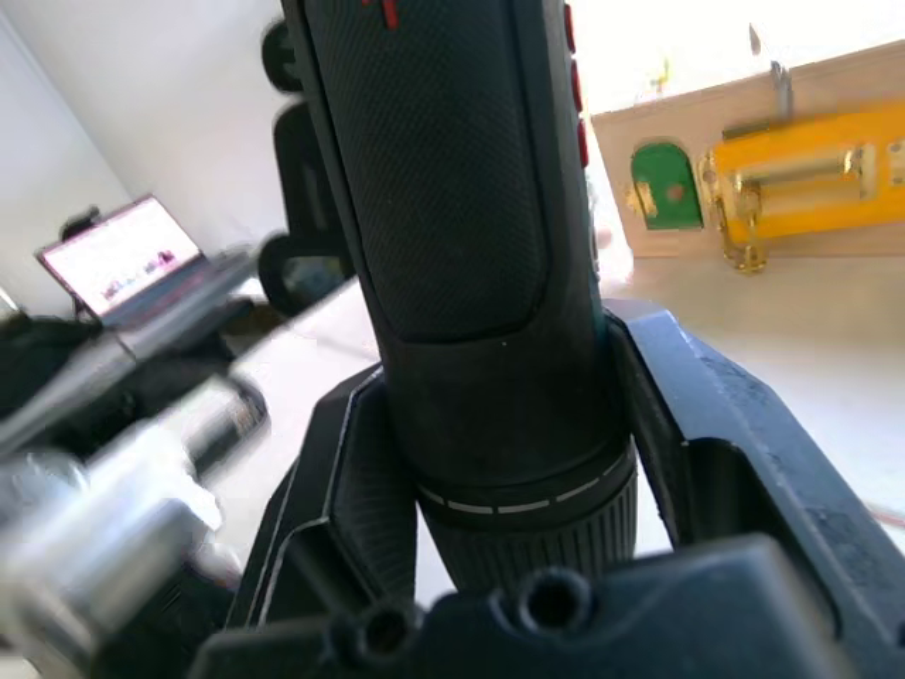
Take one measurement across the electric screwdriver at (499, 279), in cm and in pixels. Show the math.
Real span ≈ 3.0 cm
Edge pixels: (366, 301), (592, 265)
Apparent span = √((592 - 366)² + (301 - 265)²) = 229 px
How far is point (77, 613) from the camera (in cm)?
12.6
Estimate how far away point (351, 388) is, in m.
0.085
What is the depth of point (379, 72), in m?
0.061
